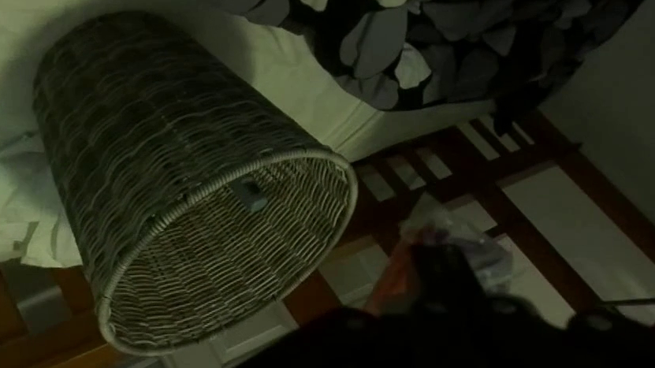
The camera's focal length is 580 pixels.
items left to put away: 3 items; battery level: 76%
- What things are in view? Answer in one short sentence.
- A wicker basket, a small object, dark patterned fabric, pale fabric, a plastic bag and wooden slats are in view.
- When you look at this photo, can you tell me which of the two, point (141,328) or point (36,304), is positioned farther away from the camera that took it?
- Probably point (36,304).
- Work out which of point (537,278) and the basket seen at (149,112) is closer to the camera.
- The basket seen at (149,112) is the nearer one.
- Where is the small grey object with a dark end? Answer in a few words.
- Inside the woven container
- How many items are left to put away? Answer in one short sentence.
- There are 3 items left to put away.
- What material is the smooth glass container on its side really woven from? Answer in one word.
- Wicker
